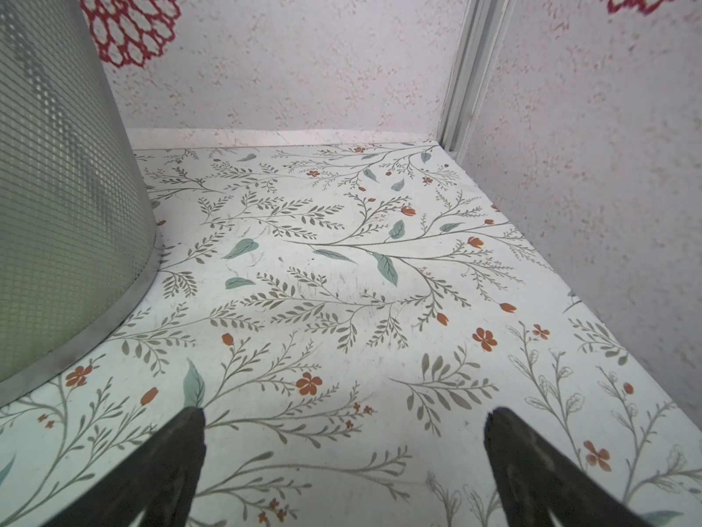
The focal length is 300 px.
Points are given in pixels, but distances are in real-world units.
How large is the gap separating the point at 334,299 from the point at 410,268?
0.074 meters

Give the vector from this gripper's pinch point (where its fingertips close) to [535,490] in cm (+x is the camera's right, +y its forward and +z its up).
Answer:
(4.7, -2.2, -0.3)

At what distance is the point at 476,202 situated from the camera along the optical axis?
1.116 feet

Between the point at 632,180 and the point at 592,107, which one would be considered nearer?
the point at 632,180

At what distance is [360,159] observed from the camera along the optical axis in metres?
0.395

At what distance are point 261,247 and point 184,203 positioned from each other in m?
0.109

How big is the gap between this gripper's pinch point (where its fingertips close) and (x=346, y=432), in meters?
0.082

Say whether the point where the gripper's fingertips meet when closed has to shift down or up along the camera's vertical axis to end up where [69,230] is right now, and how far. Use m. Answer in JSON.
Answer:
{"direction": "up", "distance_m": 0.065}

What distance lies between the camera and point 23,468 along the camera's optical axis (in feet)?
0.476

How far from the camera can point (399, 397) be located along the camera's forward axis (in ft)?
0.597

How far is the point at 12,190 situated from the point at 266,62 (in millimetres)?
343

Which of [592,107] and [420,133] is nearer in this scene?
[592,107]

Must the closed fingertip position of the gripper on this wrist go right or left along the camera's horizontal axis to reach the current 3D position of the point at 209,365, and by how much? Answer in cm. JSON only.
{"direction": "left", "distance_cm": 8.8}

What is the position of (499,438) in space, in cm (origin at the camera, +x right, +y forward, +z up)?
(4.4, 8.9, -4.8)

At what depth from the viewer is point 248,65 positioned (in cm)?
38.6

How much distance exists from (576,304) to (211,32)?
1.572 feet

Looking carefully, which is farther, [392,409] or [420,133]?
[420,133]

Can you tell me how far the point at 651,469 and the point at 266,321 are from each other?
240 mm

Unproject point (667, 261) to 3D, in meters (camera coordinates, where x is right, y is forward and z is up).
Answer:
(0.255, 0.239, 0.002)

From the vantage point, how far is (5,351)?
151mm

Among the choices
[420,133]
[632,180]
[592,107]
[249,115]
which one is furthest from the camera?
[420,133]

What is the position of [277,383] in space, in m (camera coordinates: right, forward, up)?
(-0.045, 0.183, -0.069)

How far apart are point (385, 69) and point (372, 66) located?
0.019m

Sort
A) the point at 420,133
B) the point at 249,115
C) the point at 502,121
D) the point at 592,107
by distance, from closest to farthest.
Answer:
the point at 592,107 < the point at 502,121 < the point at 249,115 < the point at 420,133

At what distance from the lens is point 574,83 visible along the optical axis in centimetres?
29.8

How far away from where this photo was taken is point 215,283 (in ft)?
0.768

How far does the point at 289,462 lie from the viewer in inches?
6.10
